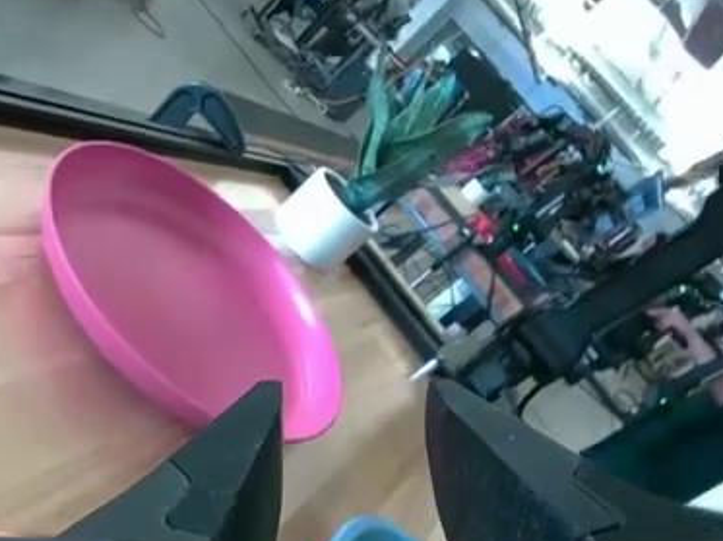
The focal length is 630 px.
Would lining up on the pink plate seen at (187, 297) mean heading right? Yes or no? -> No
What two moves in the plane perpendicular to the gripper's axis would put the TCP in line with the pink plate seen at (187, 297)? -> 9.5 cm left and 9.4 cm down
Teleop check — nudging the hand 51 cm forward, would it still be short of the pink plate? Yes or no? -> No
